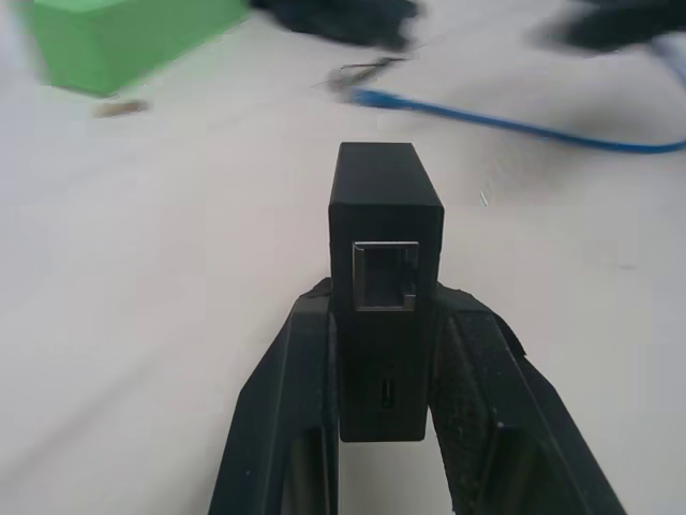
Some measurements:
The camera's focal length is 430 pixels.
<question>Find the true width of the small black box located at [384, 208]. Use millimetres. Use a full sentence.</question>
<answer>To fit around the small black box located at [384, 208], the fingers should spread 19 millimetres.</answer>
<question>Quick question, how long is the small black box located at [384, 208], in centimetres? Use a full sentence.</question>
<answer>The maximum extent of the small black box located at [384, 208] is roughly 7.0 centimetres.</answer>
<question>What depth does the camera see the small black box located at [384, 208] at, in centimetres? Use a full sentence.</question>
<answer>Along the camera's viewing axis, the small black box located at [384, 208] is 7.3 centimetres out.</answer>
